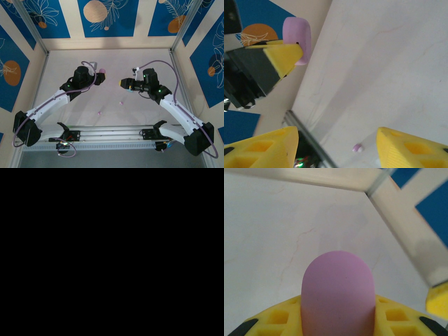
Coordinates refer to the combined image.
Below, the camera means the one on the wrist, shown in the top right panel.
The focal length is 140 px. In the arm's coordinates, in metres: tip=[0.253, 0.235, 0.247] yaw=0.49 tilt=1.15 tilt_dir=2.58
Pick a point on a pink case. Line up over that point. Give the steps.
Pink case: at (298, 38)
Where the gripper would land: (438, 143)
Gap right in the image ≈ -0.046 m
Gap up in the image ≈ 0.106 m
Image right, in the arm's axes = (cos(yaw), sin(yaw)) = (cos(0.49), sin(0.49)) = (0.882, 0.471)
Image up, in the arm's axes = (-sin(yaw), cos(yaw)) = (-0.471, 0.882)
Move = gap right × image right + gap up × image up = -0.046 × (0.882, 0.471) + 0.106 × (-0.471, 0.882) = (-0.090, 0.072) m
Target = tip + move = (0.253, 0.235) + (-0.090, 0.072) = (0.163, 0.307) m
Length of the move = √((-0.090)² + 0.072²) = 0.115 m
Lined up before moving (within 0.02 m)? 0.115 ≥ 0.02, so no
